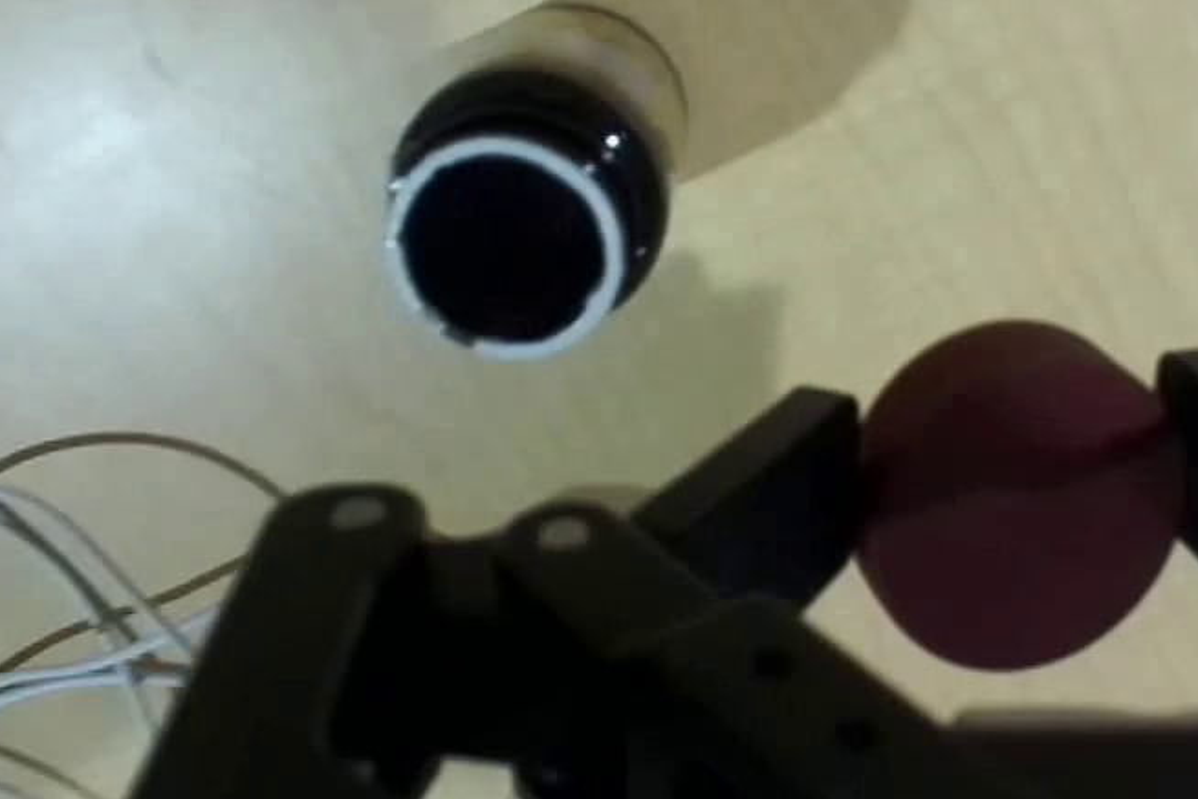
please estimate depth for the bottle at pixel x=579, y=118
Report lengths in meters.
0.213 meters.
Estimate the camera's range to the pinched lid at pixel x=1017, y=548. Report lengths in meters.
0.159 meters.
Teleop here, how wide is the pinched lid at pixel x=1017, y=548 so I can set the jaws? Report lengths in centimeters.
3.7 centimeters.
